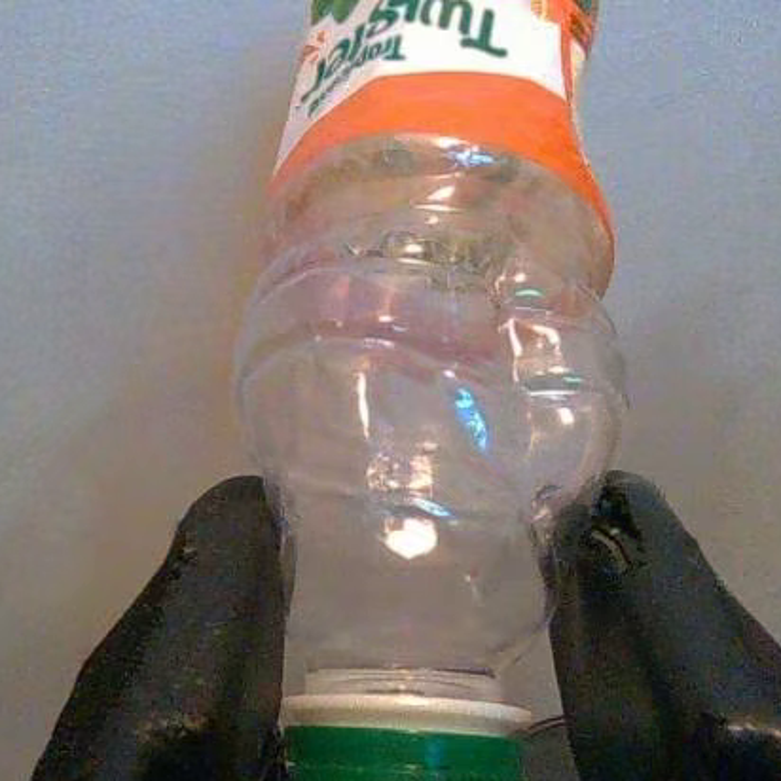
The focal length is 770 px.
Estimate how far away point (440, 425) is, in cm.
8.5
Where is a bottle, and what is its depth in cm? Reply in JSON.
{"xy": [431, 364], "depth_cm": 8.8}
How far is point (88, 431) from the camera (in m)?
0.337
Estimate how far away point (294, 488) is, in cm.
8.8
